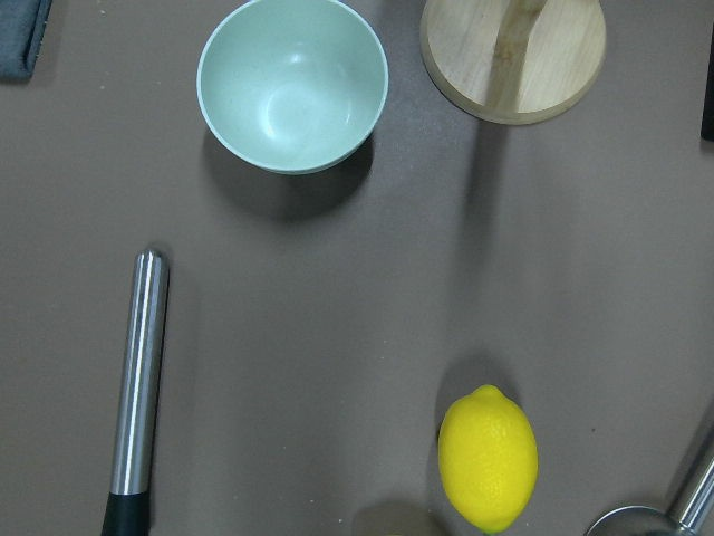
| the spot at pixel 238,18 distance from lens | 36.9 cm |
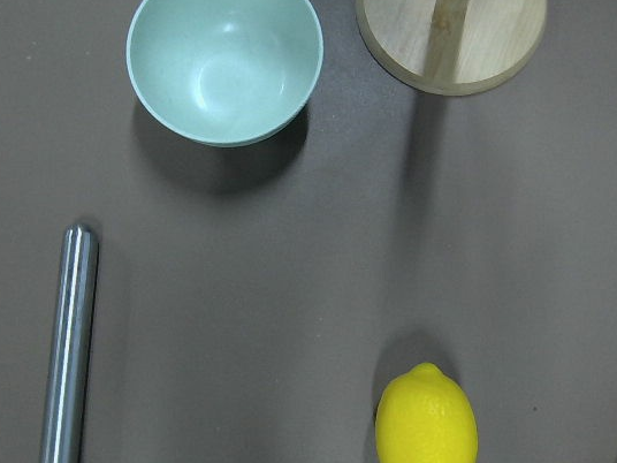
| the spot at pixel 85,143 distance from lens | 40.8 cm |
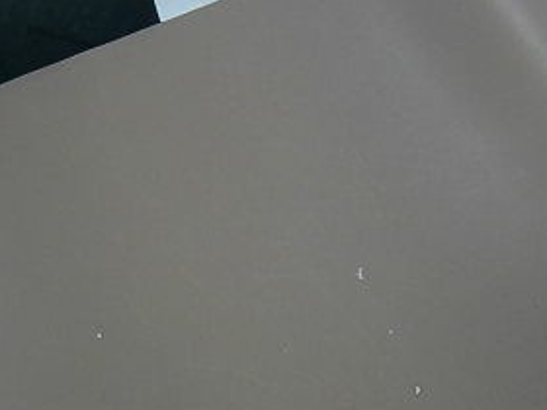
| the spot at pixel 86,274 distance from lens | 50.9 cm |
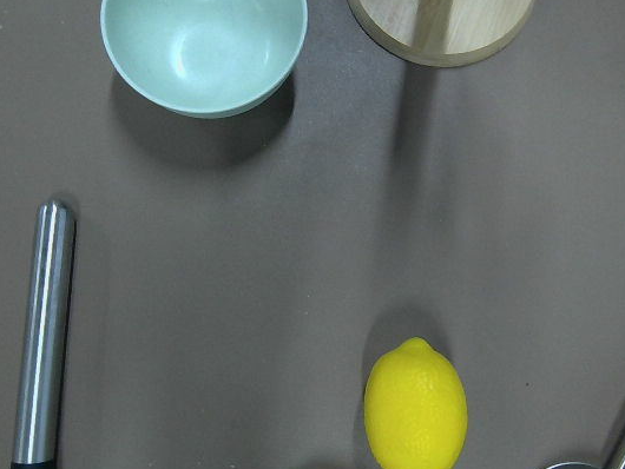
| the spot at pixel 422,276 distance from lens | 39.0 cm |
